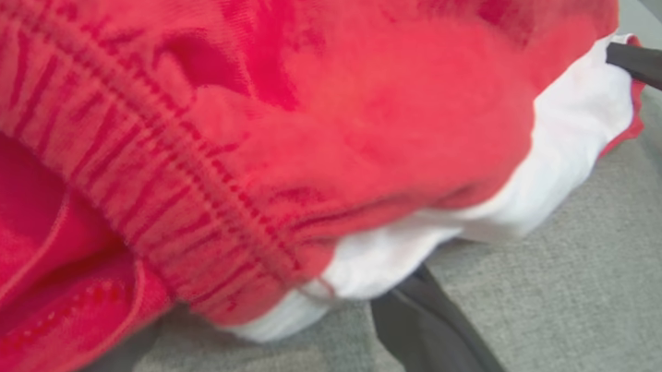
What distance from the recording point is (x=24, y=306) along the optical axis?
0.214ft

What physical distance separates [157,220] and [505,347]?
0.339 feet

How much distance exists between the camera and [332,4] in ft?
0.314

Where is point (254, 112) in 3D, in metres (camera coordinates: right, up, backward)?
(-0.013, 0.012, -0.075)

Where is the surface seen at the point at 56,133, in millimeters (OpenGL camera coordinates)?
(-39, 8, -60)

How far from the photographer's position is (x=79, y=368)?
0.062 meters

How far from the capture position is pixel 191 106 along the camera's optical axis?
6.4 centimetres

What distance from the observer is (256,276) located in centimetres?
7.0

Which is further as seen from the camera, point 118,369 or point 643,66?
point 643,66

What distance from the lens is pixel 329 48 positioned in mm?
97

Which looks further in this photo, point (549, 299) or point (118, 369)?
point (549, 299)

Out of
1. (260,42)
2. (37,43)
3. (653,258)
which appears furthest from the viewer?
(653,258)

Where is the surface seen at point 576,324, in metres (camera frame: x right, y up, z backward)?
(0.073, -0.042, -0.147)

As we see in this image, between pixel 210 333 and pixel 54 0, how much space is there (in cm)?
6.6

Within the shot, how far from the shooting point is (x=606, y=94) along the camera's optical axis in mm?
200

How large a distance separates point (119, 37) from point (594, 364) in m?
0.155

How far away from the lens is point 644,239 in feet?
0.623

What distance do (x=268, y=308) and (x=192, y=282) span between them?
0.043 ft

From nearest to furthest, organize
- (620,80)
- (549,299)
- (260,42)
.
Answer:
1. (260,42)
2. (549,299)
3. (620,80)

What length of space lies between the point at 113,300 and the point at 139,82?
3.5cm

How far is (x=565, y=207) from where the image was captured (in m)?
0.169

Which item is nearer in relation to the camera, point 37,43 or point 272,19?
point 37,43
